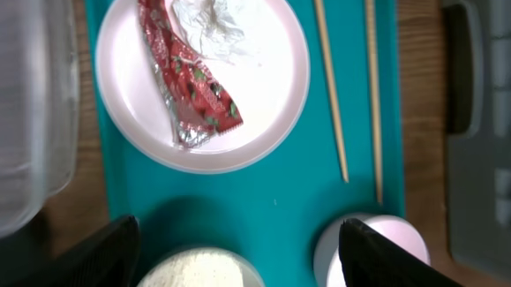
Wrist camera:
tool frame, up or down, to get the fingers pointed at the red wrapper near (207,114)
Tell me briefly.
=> Move the gripper down.
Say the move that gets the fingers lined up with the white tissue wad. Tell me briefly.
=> 0.7 inches to the left and 2.2 inches up.
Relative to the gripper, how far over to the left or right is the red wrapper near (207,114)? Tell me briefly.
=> Something like 1.1 inches to the left.
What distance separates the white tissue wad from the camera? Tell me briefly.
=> Looks like 9.2 inches.
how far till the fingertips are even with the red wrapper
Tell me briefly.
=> 6.4 inches from the fingertips.
